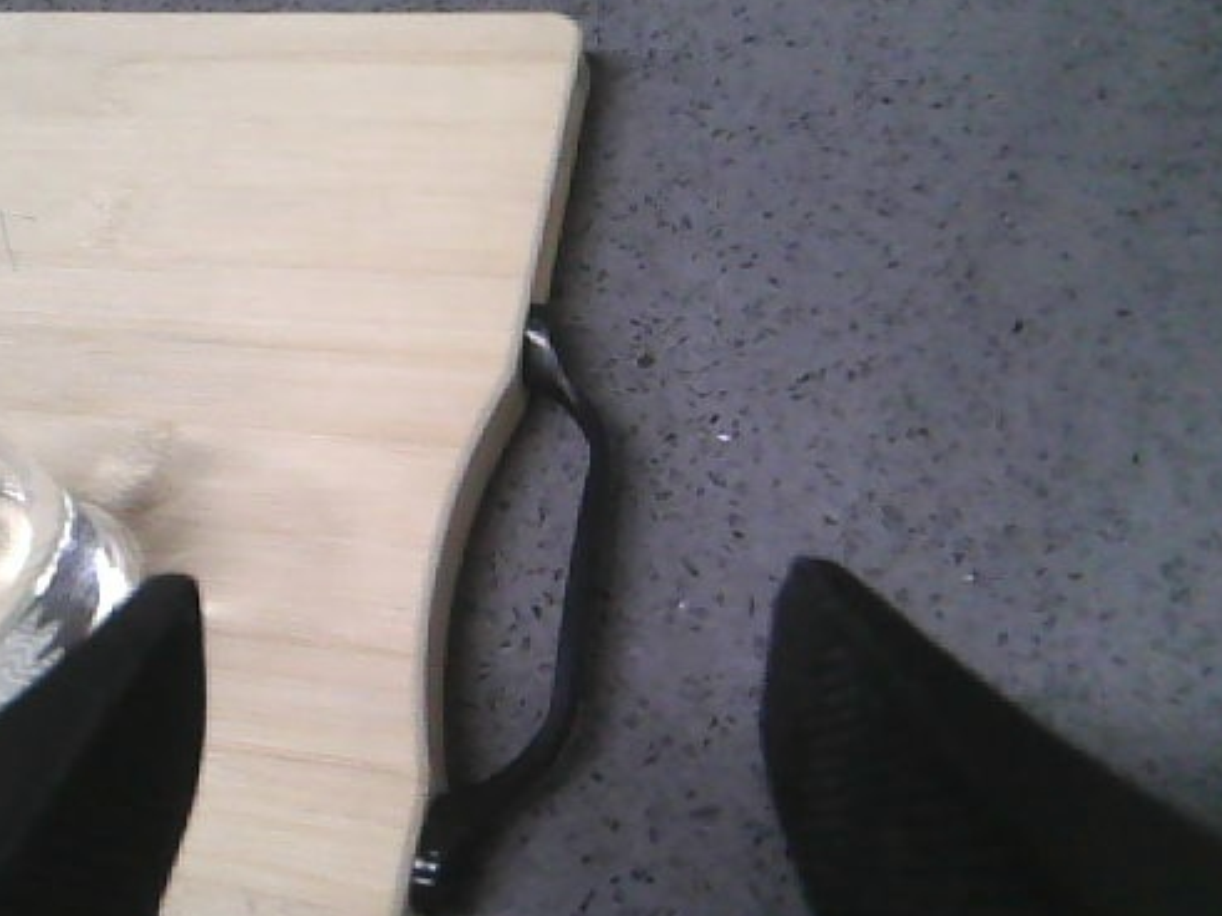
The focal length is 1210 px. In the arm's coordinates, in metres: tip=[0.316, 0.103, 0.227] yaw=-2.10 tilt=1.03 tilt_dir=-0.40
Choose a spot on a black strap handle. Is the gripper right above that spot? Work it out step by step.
Black strap handle: at (459, 820)
Where the gripper would land: (644, 902)
Offset right in the picture ≈ -0.027 m
Offset up in the picture ≈ 0.011 m
Picture right, in the arm's axes = (cos(yaw), sin(yaw)) = (cos(-2.10), sin(-2.10)) = (-0.505, -0.863)
Picture up, in the arm's axes = (-sin(yaw), cos(yaw)) = (0.863, -0.505)
Move = offset right · picture right + offset up · picture up = -0.027 · (-0.505, -0.863) + 0.011 · (0.863, -0.505) = (0.023, 0.018) m
Target = tip + move = (0.316, 0.103) + (0.023, 0.018) = (0.339, 0.121) m
Length of the move = √(0.023² + 0.018²) = 0.029 m
Lined up (within 0.02 m)? 0.029 ≥ 0.02, so no
